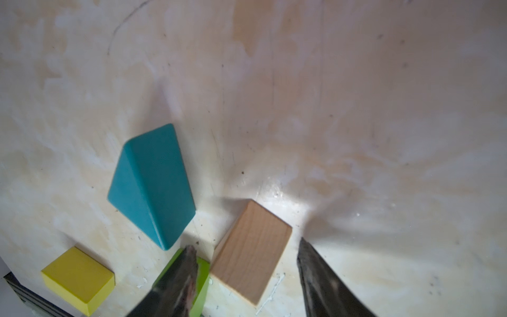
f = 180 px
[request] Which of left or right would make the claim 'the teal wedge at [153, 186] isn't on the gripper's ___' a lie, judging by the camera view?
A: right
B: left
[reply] B
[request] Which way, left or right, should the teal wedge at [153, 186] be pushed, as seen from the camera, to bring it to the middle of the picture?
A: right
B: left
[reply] A
